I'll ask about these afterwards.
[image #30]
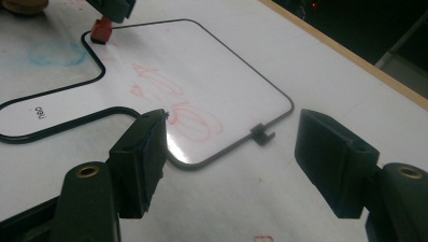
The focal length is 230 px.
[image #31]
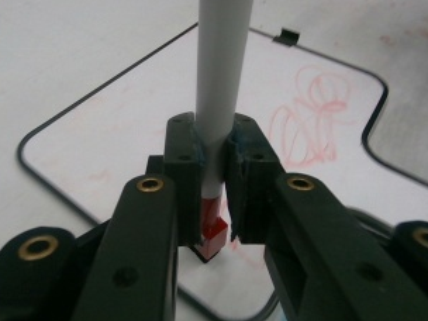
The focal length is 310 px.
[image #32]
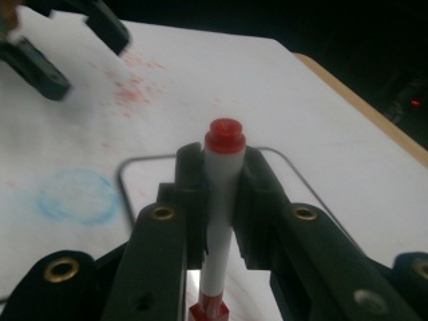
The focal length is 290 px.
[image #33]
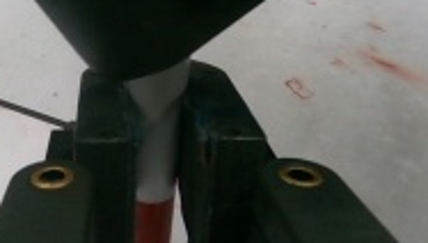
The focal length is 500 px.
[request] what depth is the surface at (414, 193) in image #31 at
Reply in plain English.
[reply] Looking through the camera, the surface at (414, 193) in image #31 is about 166 mm away.
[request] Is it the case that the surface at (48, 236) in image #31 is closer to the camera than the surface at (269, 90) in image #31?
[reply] Yes
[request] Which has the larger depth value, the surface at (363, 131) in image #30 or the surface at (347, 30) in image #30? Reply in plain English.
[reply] Of the surface at (363, 131) in image #30 and the surface at (347, 30) in image #30, the more distant from the viewpoint is the surface at (347, 30) in image #30.
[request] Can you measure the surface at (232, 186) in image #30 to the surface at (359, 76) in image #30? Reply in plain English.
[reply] Going straight from the surface at (232, 186) in image #30 to the surface at (359, 76) in image #30 covers 304 mm.
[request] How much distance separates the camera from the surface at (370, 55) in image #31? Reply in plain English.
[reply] From where the picture was taken, the surface at (370, 55) in image #31 is about 257 mm away.
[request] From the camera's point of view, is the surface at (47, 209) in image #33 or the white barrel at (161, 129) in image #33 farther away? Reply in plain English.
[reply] Measured from the camera, the farther of the white barrel at (161, 129) in image #33 and the surface at (47, 209) in image #33 is the white barrel at (161, 129) in image #33.
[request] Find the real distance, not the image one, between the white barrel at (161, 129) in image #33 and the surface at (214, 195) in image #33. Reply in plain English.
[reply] Taking depth into account, the white barrel at (161, 129) in image #33 and the surface at (214, 195) in image #33 are 20 mm apart.
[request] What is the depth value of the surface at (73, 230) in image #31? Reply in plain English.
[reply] From the lens, the surface at (73, 230) in image #31 is about 140 mm away.
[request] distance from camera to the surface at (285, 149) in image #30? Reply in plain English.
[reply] The surface at (285, 149) in image #30 lies at roughly 220 mm from the camera.
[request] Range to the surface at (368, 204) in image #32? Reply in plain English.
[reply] The surface at (368, 204) in image #32 is at a depth of 279 mm.
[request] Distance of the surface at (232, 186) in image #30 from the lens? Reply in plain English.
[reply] The camera sees the surface at (232, 186) in image #30 at a depth of 180 mm.
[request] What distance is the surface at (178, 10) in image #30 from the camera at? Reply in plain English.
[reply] The z-distance from the camera to the surface at (178, 10) in image #30 is 359 mm.
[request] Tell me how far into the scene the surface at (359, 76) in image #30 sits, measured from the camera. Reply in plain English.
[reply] The estimated depth of the surface at (359, 76) in image #30 from the camera is 362 mm.
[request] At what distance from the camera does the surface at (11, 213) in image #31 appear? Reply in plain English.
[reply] The camera is separated from the surface at (11, 213) in image #31 by 145 mm.
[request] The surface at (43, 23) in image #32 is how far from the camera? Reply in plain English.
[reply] Along the camera's viewing axis, the surface at (43, 23) in image #32 is 324 mm out.
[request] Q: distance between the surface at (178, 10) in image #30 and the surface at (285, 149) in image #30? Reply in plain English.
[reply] Measured in 3D, the distance from the surface at (178, 10) in image #30 to the surface at (285, 149) in image #30 is 270 mm.
